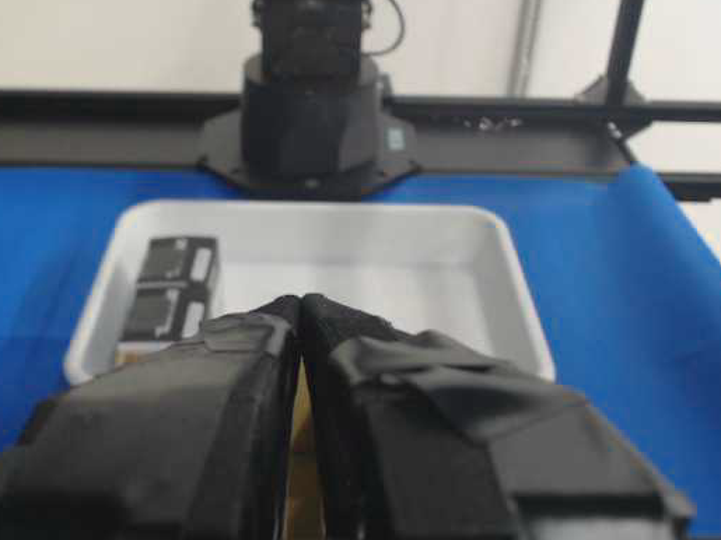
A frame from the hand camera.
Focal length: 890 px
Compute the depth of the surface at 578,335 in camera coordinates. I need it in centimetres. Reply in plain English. Its depth is about 62.5 centimetres.
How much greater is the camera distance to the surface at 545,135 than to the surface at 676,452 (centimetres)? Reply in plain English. It's 36.9 centimetres deeper.
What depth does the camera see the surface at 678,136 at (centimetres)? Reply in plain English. 141.5 centimetres.
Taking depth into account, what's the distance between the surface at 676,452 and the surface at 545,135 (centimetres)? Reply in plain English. 44.2 centimetres or so.
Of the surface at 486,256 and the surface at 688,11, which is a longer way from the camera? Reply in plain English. The surface at 688,11.
